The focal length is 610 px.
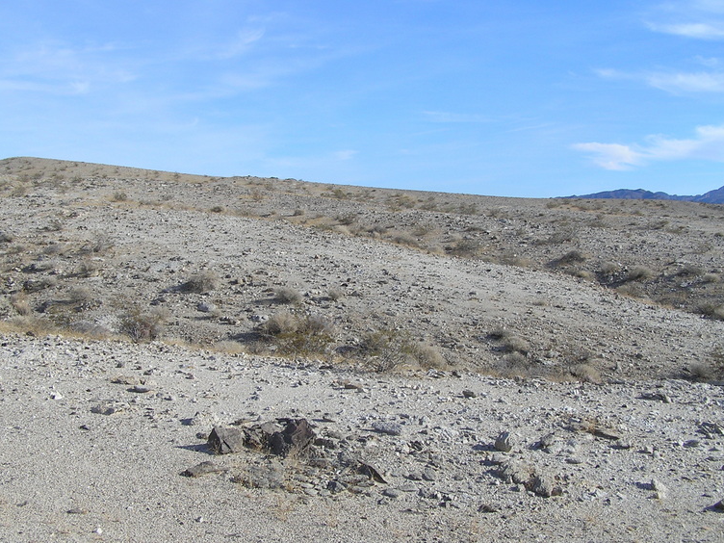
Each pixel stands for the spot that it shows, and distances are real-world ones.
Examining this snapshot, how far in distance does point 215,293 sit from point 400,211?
1829 centimetres

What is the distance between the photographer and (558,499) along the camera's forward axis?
19.1ft

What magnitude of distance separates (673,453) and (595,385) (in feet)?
11.6

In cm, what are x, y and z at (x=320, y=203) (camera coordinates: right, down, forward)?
(-228, -371, 3368)

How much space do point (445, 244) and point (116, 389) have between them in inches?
743

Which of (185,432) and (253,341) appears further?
(253,341)

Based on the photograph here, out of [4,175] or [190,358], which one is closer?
[190,358]

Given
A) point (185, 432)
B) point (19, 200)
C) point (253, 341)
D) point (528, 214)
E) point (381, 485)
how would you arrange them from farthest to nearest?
point (528, 214) > point (19, 200) > point (253, 341) > point (185, 432) > point (381, 485)

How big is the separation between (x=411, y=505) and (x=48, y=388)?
541cm

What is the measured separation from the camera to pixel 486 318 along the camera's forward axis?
49.5ft

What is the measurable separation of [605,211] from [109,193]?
3077 cm

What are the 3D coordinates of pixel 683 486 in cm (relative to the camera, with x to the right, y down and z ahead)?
(332, 223, 629)

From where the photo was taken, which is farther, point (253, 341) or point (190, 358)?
point (253, 341)

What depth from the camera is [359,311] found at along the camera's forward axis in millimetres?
15012

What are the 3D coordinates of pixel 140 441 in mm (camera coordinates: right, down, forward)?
(-2394, 1835, 6689)

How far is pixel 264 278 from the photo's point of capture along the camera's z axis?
56.0ft

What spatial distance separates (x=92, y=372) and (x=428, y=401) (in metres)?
4.99

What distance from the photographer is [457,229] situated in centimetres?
2815

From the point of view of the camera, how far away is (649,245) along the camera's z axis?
84.2 ft

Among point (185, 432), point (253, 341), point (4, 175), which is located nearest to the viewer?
point (185, 432)

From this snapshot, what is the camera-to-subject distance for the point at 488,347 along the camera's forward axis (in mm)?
13436

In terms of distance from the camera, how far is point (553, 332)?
14.4 m

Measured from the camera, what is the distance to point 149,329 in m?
13.2
